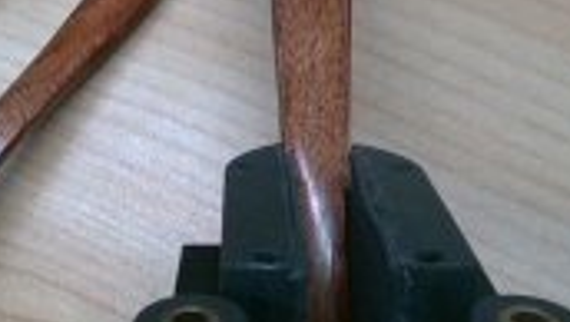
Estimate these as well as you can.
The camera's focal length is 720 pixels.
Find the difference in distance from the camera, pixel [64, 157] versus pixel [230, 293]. 6.8 cm
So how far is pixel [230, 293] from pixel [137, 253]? 6.4 cm
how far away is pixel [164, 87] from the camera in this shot 14.9 cm
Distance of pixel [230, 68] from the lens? 15.1 cm
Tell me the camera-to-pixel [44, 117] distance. 14.5 cm
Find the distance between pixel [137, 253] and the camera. 13.5 cm
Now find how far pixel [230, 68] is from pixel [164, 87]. 1.4 cm
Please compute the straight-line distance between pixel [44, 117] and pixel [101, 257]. 3.2 cm
